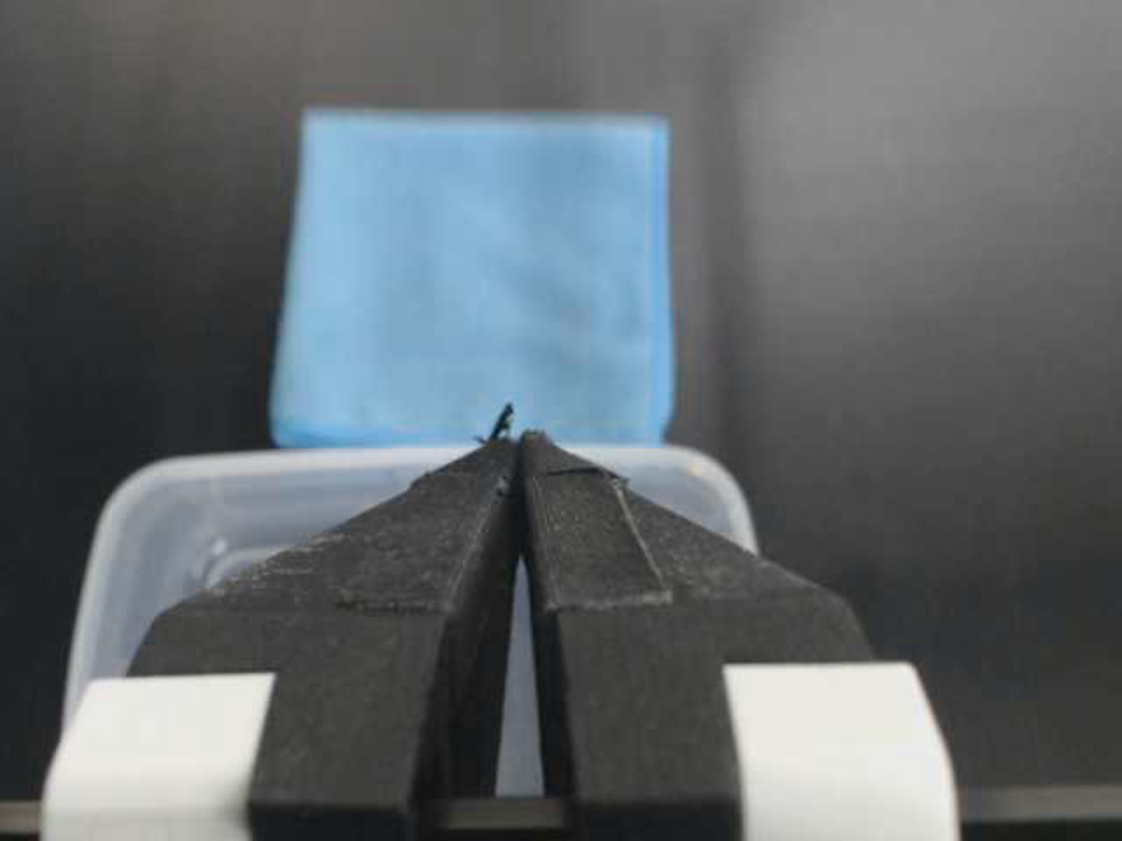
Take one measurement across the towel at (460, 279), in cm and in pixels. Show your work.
Physical size ≈ 15.4 cm
Edges: (286, 279), (670, 279)
Apparent size = 670 - 286 = 384 px
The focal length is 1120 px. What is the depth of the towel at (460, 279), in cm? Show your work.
Distance = focal length × physical size / apparent size = 1120 × 15.4 / 384 = 44.9 cm
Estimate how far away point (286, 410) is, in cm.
42.6
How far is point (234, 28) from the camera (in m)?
0.514
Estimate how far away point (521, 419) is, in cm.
42.1
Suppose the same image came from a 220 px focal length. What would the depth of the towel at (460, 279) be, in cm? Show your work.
Distance = focal length × physical size / apparent size = 220 × 15.4 / 384 = 8.8 cm
